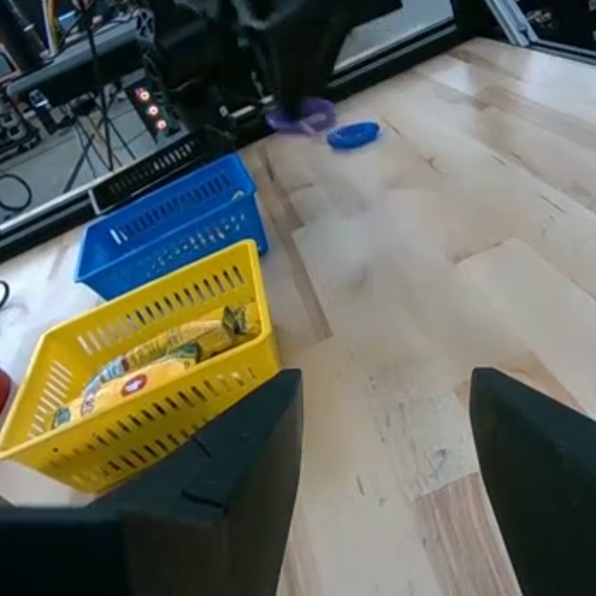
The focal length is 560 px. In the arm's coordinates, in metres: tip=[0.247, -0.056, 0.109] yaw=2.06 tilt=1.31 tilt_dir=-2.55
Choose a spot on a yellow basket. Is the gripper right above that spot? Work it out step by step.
Yellow basket: at (99, 450)
Going straight down, the gripper lands: below the picture
Offset right in the picture ≈ -0.182 m
Offset up in the picture ≈ 0.107 m
Picture right, in the arm's axes = (cos(yaw), sin(yaw)) = (cos(2.06), sin(2.06)) = (-0.470, 0.883)
Picture up, in the arm's axes = (-sin(yaw), cos(yaw)) = (-0.883, -0.470)
Move = offset right × picture right + offset up × picture up = -0.182 × (-0.470, 0.883) + 0.107 × (-0.883, -0.470) = (-0.009, -0.211) m
Goal = tip + move = (0.247, -0.056) + (-0.009, -0.211) = (0.238, -0.267) m
Length of the move = √((-0.009)² + (-0.211)²) = 0.211 m
Lined up (within 0.02 m)? 0.211 ≥ 0.02, so no
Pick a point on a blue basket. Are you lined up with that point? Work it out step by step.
Blue basket: at (124, 257)
Going straight down, the gripper lands: below the picture
Offset right in the picture ≈ -0.209 m
Offset up in the picture ≈ 0.271 m
Picture right, in the arm's axes = (cos(yaw), sin(yaw)) = (cos(2.06), sin(2.06)) = (-0.470, 0.883)
Picture up, in the arm's axes = (-sin(yaw), cos(yaw)) = (-0.883, -0.470)
Move = offset right × picture right + offset up × picture up = -0.209 × (-0.470, 0.883) + 0.271 × (-0.883, -0.470) = (-0.141, -0.312) m
Goal = tip + move = (0.247, -0.056) + (-0.141, -0.312) = (0.106, -0.368) m
Length of the move = √((-0.141)² + (-0.312)²) = 0.342 m
Lined up (within 0.02 m)? 0.342 ≥ 0.02, so no
